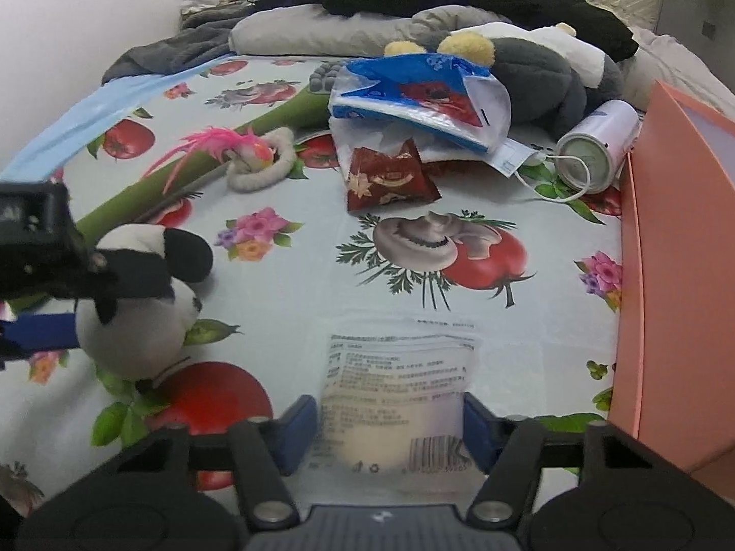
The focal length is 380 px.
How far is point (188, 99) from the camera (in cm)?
40.2
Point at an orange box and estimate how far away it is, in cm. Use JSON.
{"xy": [700, 348], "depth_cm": 10.2}
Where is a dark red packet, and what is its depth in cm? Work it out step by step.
Location: (379, 179)
Endpoints: (347, 178), (423, 170)
Size in pixels = √((423 - 347)² + (178 - 170)²) = 76 px
Real size ≈ 5.4 cm
Distance = focal length · real size / size in pixels = 380 · 5.4 / 76 = 27.0 cm
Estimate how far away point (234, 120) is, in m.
0.365
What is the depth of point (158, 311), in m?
0.145
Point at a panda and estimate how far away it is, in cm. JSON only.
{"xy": [134, 339], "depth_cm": 13.9}
